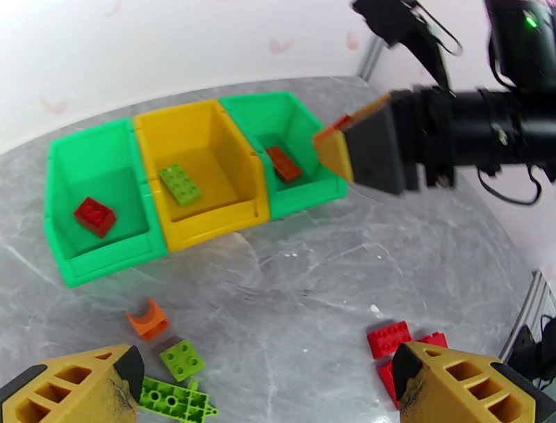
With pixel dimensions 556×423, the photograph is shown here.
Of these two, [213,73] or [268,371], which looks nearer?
[268,371]

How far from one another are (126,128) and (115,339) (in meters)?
0.244

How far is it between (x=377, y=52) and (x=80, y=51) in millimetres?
728

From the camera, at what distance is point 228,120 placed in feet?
1.149

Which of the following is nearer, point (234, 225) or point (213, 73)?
point (234, 225)

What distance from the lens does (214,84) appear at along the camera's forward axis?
0.557 metres

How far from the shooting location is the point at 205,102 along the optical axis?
0.363 m

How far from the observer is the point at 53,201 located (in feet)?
0.788

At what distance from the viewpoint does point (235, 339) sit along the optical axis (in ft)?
0.914

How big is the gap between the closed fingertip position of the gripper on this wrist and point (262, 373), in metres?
0.202

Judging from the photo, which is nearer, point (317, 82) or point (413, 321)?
point (413, 321)

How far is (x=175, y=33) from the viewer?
42.0cm

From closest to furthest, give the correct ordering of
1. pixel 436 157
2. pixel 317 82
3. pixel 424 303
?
pixel 436 157 < pixel 424 303 < pixel 317 82

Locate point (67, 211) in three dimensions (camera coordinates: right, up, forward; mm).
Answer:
(-247, 11, 288)

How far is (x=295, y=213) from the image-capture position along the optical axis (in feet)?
1.268

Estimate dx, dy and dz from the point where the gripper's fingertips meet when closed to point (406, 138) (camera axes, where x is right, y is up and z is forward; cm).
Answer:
(8.0, 9.8, 6.5)

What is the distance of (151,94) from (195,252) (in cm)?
35.8

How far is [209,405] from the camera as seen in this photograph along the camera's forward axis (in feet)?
0.708

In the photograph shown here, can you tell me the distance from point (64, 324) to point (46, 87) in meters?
0.399

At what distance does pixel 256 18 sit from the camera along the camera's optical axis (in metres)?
0.475

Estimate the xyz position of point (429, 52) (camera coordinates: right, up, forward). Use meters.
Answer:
(0.104, 0.109, 0.142)

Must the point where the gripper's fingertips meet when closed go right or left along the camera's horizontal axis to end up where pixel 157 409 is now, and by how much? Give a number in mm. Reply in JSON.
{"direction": "left", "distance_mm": 104}

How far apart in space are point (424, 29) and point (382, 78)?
67.7 cm

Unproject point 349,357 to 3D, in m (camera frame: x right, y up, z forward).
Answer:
(0.089, -0.151, 0.287)

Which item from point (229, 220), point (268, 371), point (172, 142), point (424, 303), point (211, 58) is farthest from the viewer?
point (211, 58)

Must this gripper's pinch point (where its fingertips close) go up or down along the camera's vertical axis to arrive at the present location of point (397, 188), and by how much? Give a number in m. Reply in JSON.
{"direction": "up", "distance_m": 0.068}

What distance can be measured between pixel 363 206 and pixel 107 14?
1.720 feet
